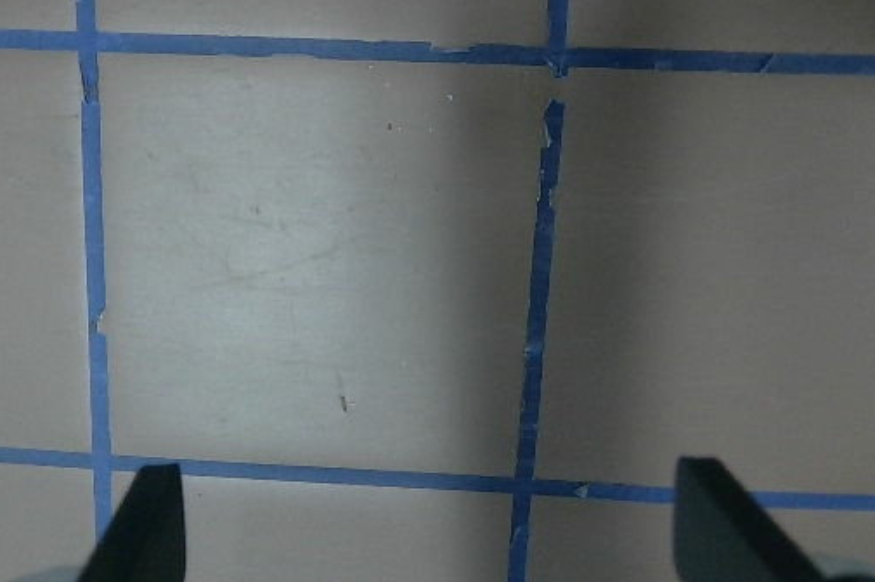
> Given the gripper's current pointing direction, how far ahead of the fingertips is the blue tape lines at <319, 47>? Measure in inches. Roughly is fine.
10
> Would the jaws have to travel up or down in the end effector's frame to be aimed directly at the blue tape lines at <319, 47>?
up
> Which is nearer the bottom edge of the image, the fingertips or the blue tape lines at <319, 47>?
the fingertips
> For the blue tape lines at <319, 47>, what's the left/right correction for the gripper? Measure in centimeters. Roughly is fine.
left: 3
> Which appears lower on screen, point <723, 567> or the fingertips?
point <723, 567>
